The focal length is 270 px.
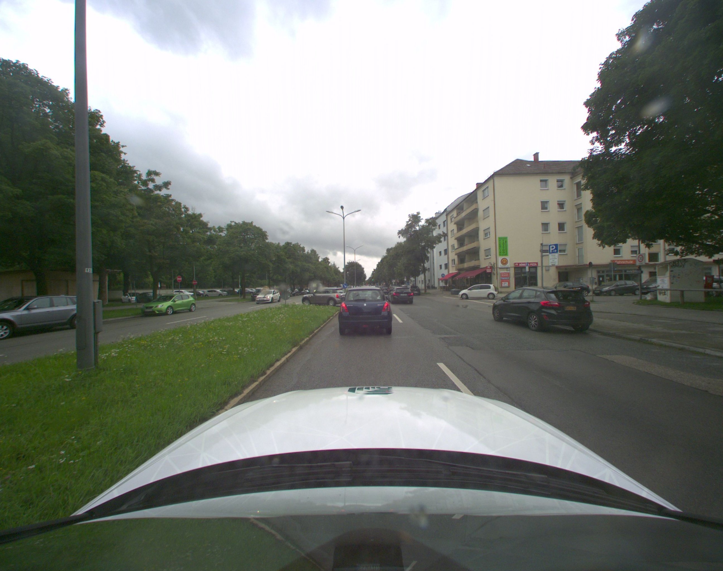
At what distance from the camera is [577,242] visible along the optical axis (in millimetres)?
33904

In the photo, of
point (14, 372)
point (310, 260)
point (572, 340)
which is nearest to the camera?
point (14, 372)

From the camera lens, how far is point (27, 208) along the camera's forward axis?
1181 centimetres

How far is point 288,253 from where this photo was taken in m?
55.4

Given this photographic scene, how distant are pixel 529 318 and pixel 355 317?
595 centimetres

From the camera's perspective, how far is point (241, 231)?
36.8 meters

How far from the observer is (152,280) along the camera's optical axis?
59014mm

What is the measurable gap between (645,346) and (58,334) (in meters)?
19.8

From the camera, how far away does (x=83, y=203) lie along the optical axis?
12.9 ft

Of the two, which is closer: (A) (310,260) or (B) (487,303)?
(B) (487,303)

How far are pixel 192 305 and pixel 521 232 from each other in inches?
1429

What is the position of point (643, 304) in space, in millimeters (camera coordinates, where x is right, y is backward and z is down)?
(14113, -13786, 1020)

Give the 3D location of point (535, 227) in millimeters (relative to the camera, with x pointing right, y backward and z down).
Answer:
(21085, -33865, -6968)

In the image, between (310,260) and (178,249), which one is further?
(310,260)

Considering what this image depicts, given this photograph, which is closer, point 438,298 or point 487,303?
point 487,303

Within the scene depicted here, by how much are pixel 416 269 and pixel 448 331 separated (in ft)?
128

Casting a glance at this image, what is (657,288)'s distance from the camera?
43.2 ft

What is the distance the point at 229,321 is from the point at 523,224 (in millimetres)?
35329

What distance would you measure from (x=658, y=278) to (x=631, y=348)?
12096 mm

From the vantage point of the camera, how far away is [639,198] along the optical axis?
36.7 ft

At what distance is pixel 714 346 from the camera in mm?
6036

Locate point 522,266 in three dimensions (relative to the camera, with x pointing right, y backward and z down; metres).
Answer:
(19.42, -33.77, -2.20)

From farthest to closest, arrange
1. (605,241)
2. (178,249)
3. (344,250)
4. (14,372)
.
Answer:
(344,250) → (178,249) → (605,241) → (14,372)
